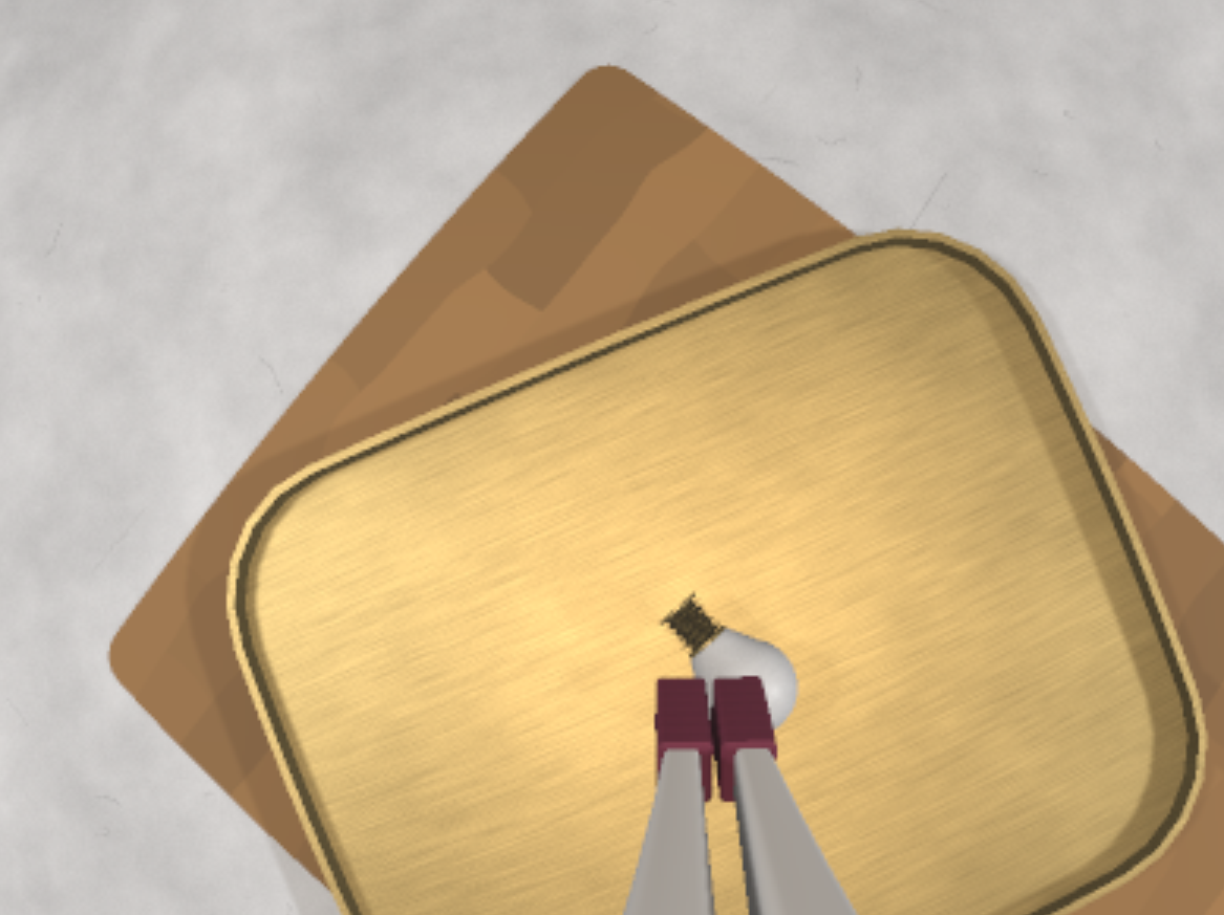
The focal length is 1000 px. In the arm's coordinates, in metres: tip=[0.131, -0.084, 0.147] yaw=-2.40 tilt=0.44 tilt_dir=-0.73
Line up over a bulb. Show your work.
Bulb: pixel (734, 658)
Spot straight below the gripper: (698, 659)
Error right in the image ≈ 0.010 m
Error up in the image ≈ 0.000 m
Image right, in the arm's axes = (cos(yaw), sin(yaw)) = (cos(-2.40), sin(-2.40)) = (-0.737, -0.675)
Image up, in the arm's axes = (-sin(yaw), cos(yaw)) = (0.675, -0.737)
Move = error right × image right + error up × image up = 0.010 × (-0.737, -0.675) + 0.000 × (0.675, -0.737) = (-0.007, -0.007) m
New position = tip + move = (0.131, -0.084) + (-0.007, -0.007) = (0.124, -0.091) m
Length of the move = √((-0.007)² + (-0.007)²) = 0.010 m
Lined up to begin with (within 0.02 m)? 0.010 < 0.02, so yes
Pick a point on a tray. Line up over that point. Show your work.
Tray: pixel (807, 520)
Spot straight below the gripper: (698, 659)
Error right in the image ≈ 0.034 m
Error up in the image ≈ 0.040 m
Image right, in the arm's axes = (cos(yaw), sin(yaw)) = (cos(-2.40), sin(-2.40)) = (-0.737, -0.675)
Image up, in the arm's axes = (-sin(yaw), cos(yaw)) = (0.675, -0.737)
Move = error right × image right + error up × image up = 0.034 × (-0.737, -0.675) + 0.040 × (0.675, -0.737) = (0.002, -0.052) m
New position = tip + move = (0.131, -0.084) + (0.002, -0.052) = (0.133, -0.136) m
Length of the move = √(0.002² + (-0.052)²) = 0.052 m
Lined up to begin with (within 0.02 m)? 0.052 ≥ 0.02, so no
